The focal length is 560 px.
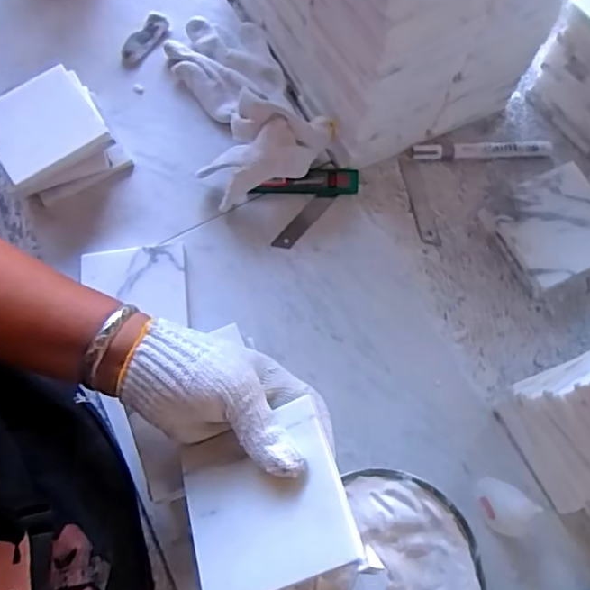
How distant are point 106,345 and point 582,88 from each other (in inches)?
20.13

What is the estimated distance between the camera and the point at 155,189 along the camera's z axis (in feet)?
1.91

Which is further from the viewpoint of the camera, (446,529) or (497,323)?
(497,323)

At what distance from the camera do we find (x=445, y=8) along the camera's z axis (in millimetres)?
411

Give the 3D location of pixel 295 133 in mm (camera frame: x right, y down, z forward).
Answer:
(1, -152, 521)

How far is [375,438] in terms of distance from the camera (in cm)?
49.7

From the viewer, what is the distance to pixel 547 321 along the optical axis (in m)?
0.54

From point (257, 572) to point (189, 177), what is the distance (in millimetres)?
394

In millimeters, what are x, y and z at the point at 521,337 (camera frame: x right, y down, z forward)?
(215, 40, 535)

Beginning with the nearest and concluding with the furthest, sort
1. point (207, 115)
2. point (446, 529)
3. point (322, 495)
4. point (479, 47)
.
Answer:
point (322, 495), point (446, 529), point (479, 47), point (207, 115)

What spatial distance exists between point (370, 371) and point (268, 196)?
20.7 cm

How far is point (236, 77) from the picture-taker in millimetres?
600

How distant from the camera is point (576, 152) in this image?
23.63 inches

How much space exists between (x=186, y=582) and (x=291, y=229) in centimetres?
33.2

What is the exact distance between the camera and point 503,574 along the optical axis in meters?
0.46

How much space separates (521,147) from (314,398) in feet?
1.26

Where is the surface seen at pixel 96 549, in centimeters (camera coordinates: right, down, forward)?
(-12.7, 16.4, 35.8)

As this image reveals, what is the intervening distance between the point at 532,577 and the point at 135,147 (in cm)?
54.7

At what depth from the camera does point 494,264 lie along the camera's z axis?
1.841 feet

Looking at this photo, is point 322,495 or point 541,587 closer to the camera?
point 322,495

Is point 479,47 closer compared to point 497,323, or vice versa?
point 479,47

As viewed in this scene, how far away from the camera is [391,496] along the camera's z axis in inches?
17.42

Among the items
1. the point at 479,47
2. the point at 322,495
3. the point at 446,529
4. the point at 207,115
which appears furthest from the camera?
the point at 207,115
